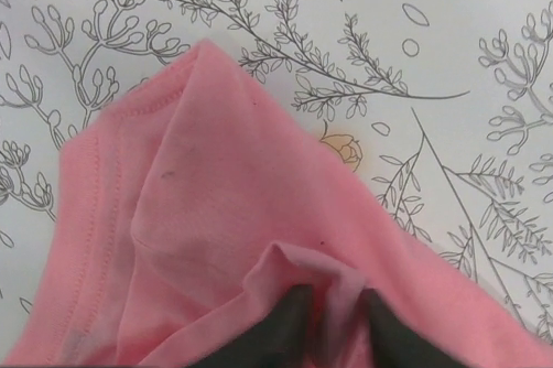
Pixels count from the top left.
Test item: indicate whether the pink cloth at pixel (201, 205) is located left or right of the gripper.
left
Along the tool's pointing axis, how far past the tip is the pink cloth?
23 millimetres
